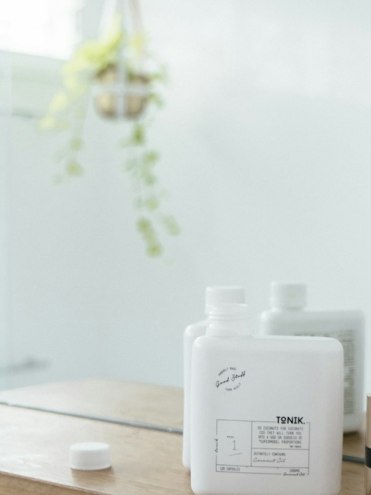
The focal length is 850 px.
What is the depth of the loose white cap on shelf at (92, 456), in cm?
72.9
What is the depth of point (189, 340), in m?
0.736
